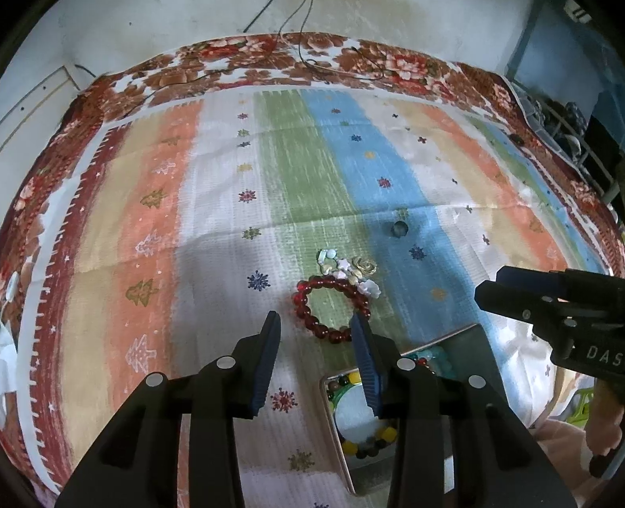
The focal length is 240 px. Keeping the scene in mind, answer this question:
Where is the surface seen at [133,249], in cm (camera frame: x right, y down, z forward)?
(-21.6, -0.7, 23.7)

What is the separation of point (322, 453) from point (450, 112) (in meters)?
0.833

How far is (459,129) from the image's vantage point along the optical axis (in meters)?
0.501

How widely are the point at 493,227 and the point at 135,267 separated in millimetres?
511

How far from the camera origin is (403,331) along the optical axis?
0.225 meters

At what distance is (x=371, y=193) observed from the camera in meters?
0.318

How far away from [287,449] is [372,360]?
0.151 meters

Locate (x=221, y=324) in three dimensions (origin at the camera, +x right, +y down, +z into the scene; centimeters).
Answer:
(-8.4, 6.5, 20.7)

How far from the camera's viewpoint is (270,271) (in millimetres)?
245

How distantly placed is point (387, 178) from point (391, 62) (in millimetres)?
663

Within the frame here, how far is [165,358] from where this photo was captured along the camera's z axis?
179 mm

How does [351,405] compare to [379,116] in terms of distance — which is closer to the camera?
[351,405]

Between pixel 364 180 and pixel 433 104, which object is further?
pixel 433 104

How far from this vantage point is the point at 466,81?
2.260ft

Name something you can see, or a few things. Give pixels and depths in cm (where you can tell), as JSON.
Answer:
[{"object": "metal tin", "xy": [466, 346], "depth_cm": 17.5}, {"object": "floral blanket", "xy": [272, 57], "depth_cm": 58.7}, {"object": "small dark round bead", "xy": [399, 228], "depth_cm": 28.9}, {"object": "red bead bracelet", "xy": [331, 307]}, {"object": "striped cloth", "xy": [232, 196], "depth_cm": 29.0}]

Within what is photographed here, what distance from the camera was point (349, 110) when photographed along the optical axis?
17.71 inches

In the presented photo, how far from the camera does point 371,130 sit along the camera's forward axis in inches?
16.09

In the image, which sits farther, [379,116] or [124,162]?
[379,116]
